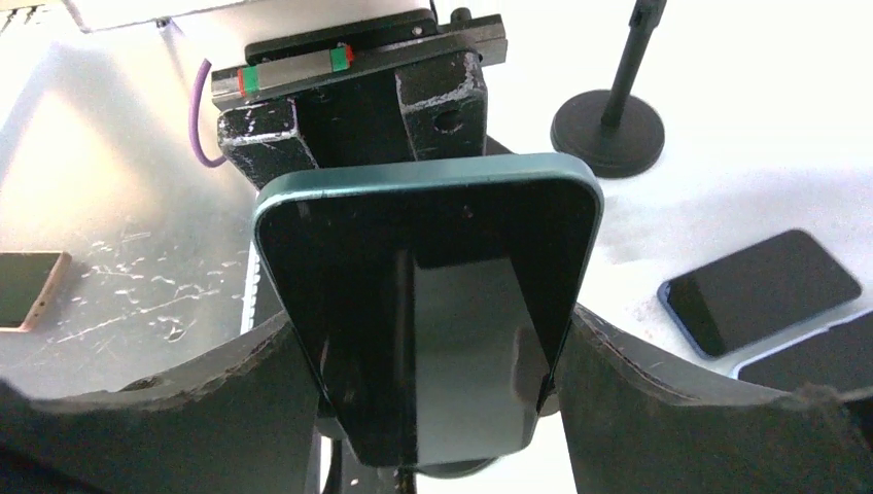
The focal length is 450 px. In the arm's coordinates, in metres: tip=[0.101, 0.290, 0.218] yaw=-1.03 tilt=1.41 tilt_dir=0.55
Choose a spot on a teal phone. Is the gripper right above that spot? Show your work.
Teal phone: pixel (425, 252)
Going straight down, the gripper lands at: (438, 300)
Offset right in the image: about 0.003 m
Offset up in the image: about -0.012 m (measured in the arm's xy plane; from this camera angle, the point appears above the landing spot)
Image right, in the arm's axes = (cos(yaw), sin(yaw)) = (cos(-1.03), sin(-1.03)) = (0.515, -0.857)
Image up, in the arm's axes = (-sin(yaw), cos(yaw)) = (0.857, 0.515)
Move = offset right * image right + offset up * image up = 0.003 * (0.515, -0.857) + (-0.012) * (0.857, 0.515) = (-0.009, -0.009) m
Target = tip + move = (0.101, 0.290) + (-0.009, -0.009) = (0.092, 0.281) m
Distance to move = sqrt((-0.009)^2 + (-0.009)^2) = 0.013 m
Lined up (within 0.02 m)? 0.013 < 0.02, so yes
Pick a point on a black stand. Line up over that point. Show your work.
Black stand: pixel (607, 128)
Going straight down, the gripper lands at: (438, 300)
Offset right in the image: about 0.153 m
Offset up in the image: about 0.266 m
Image right, in the arm's axes = (cos(yaw), sin(yaw)) = (cos(-1.03), sin(-1.03)) = (0.515, -0.857)
Image up, in the arm's axes = (-sin(yaw), cos(yaw)) = (0.857, 0.515)
Move = offset right * image right + offset up * image up = 0.153 * (0.515, -0.857) + 0.266 * (0.857, 0.515) = (0.307, 0.006) m
Target = tip + move = (0.101, 0.290) + (0.307, 0.006) = (0.408, 0.296) m
Distance to move = sqrt(0.307^2 + 0.006^2) = 0.307 m
Lined up before moving (within 0.02 m)? 0.307 >= 0.02, so no
